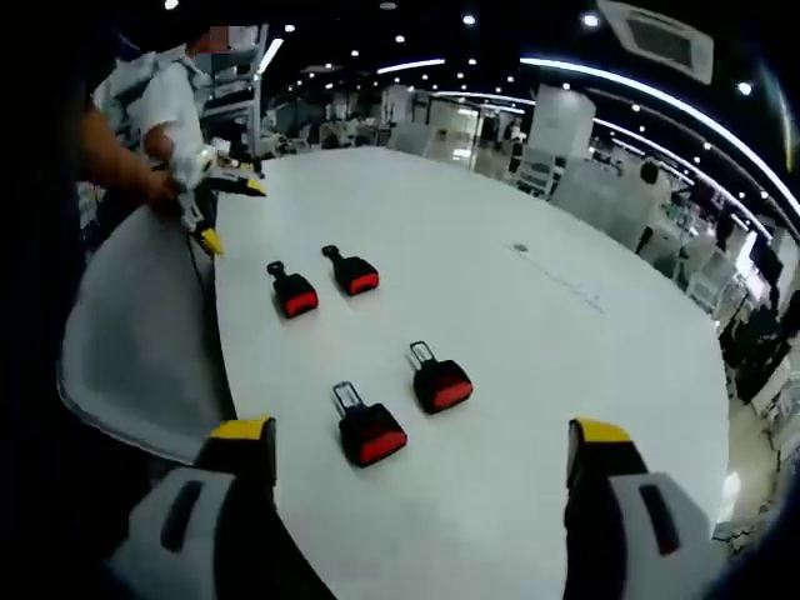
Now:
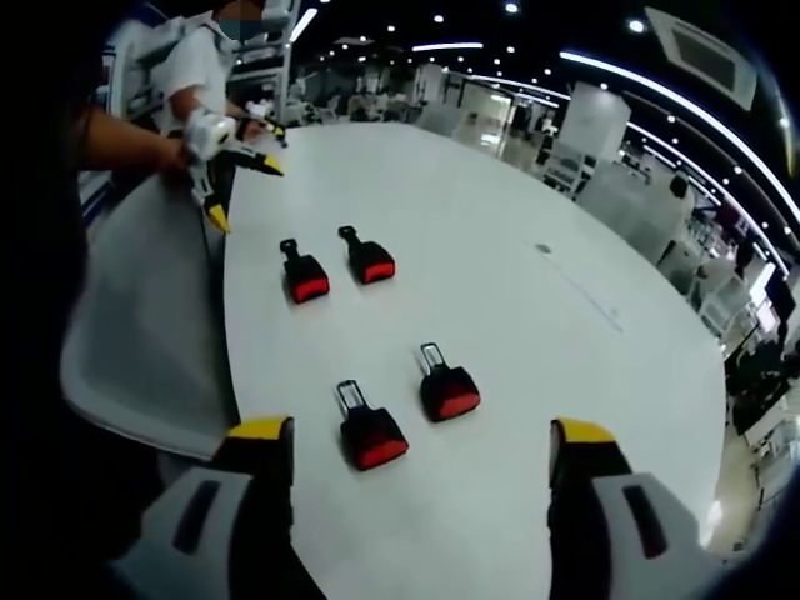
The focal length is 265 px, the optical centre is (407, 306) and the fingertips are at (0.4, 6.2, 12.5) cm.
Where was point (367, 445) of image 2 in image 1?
[366, 441]
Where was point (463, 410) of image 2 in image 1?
[457, 400]
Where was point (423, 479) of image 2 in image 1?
[423, 469]
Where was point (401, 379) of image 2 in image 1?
[395, 376]
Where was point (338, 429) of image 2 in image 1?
[336, 428]
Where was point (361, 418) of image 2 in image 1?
[358, 415]
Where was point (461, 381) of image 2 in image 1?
[452, 373]
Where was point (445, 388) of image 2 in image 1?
[437, 380]
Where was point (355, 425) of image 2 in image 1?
[353, 423]
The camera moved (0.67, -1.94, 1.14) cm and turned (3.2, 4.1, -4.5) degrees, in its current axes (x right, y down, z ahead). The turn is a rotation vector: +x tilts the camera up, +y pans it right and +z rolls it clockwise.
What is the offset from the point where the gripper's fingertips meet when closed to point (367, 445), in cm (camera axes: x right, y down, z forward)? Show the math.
Same point in image 1: (366, 441)
Lens distortion: too large to triangulate
Estimated depth ≈ 20.0 cm
Right of the camera ≈ -3.4 cm
Down from the camera ≈ 11.7 cm
From the fingertips = (right, down, depth) − fingertips = (-3.4, 11.7, 20.0) − (0.4, 6.2, 12.5) = (-3.8, 5.5, 7.5) cm
Between the fingers? no
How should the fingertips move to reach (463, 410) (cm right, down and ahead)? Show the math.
Same point in image 1: (457, 400)
Lens distortion: too large to triangulate
Estimated depth ≈ 24.2 cm
Right of the camera ≈ 5.4 cm
Down from the camera ≈ 10.2 cm
From the fingertips = (right, down, depth) − fingertips = (5.4, 10.2, 24.2) − (0.4, 6.2, 12.5) = (5.0, 4.0, 11.7) cm
Between the fingers? no
